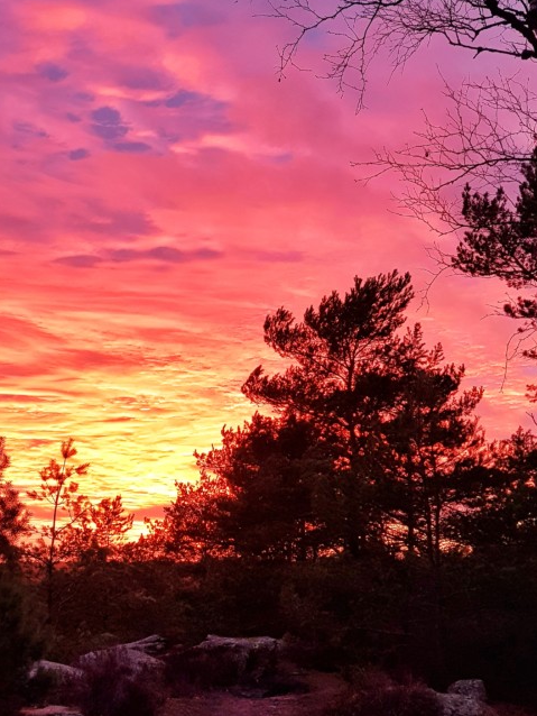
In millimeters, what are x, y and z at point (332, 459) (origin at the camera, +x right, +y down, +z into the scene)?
(2104, 3377, 26061)

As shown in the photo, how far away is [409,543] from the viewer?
1957cm

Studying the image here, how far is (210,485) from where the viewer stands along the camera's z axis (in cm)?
3151

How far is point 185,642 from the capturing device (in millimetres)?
26160

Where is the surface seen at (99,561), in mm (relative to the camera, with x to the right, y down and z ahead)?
(-7072, 8512, 32138)

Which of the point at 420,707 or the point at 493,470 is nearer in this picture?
the point at 420,707

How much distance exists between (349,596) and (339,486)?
14.1 ft

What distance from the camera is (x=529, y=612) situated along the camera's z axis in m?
19.9

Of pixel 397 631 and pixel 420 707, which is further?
pixel 397 631

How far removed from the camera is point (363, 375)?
96.1 ft

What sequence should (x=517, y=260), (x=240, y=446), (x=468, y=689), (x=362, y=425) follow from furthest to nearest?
1. (x=240, y=446)
2. (x=362, y=425)
3. (x=468, y=689)
4. (x=517, y=260)

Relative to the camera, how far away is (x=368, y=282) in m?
29.8

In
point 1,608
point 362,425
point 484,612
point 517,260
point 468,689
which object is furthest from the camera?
point 362,425

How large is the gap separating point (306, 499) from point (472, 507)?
1141 cm

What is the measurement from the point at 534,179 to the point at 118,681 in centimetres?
1291

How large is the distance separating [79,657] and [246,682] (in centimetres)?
510

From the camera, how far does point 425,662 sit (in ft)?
64.9

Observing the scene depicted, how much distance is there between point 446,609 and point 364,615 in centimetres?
206

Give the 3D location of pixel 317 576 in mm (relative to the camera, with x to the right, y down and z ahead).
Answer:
(1301, 5798, 20766)

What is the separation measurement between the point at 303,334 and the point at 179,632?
39.2 feet

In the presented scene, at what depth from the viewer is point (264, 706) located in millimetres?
17758

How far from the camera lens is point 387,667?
20.0m

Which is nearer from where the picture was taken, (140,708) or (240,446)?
(140,708)
